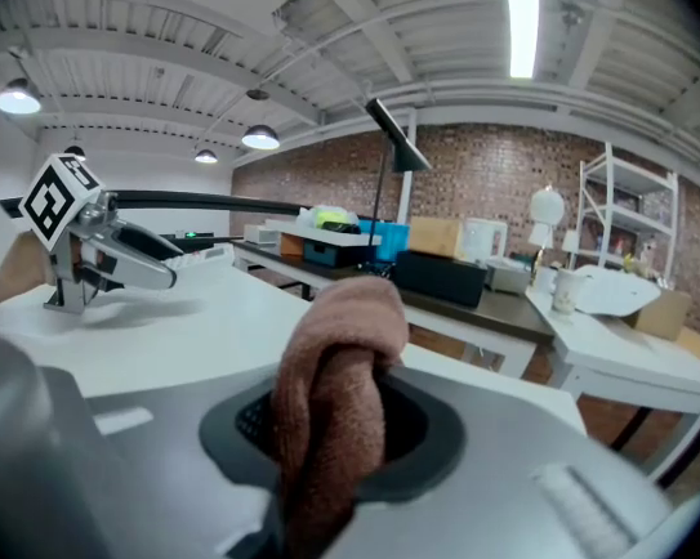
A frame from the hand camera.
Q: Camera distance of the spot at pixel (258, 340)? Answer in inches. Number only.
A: 7.3
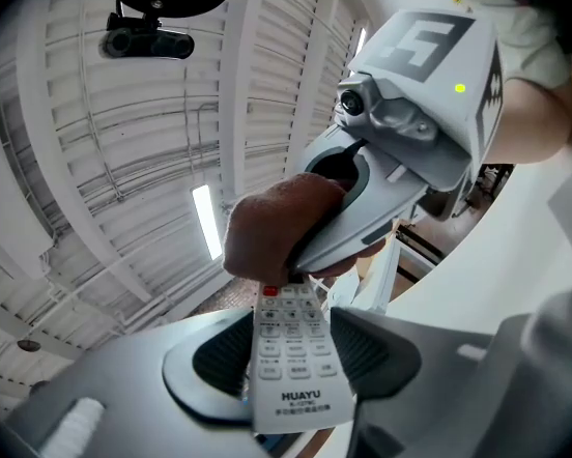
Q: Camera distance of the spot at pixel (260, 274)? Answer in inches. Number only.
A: 4.5
